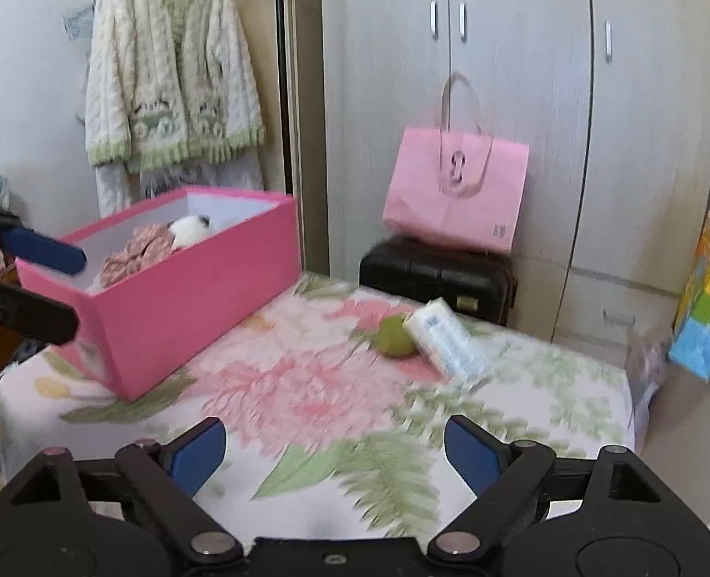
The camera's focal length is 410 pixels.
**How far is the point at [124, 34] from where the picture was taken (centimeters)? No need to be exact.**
The depth is 83 cm.

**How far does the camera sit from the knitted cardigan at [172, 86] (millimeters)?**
991 mm from the camera.

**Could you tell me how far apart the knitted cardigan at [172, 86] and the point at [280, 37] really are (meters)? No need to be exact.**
Looks like 0.38 m.

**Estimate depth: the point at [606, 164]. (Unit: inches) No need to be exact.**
The camera is 33 in from the point at [606, 164].

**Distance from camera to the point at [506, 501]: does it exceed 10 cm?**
No

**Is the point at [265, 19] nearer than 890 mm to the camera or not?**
No

